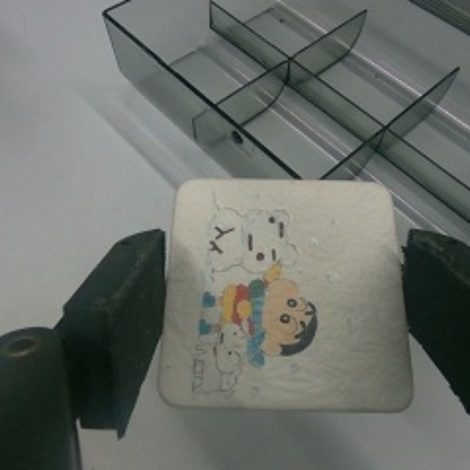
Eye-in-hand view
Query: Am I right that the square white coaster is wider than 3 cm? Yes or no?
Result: yes
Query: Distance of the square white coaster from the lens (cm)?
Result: 8.6
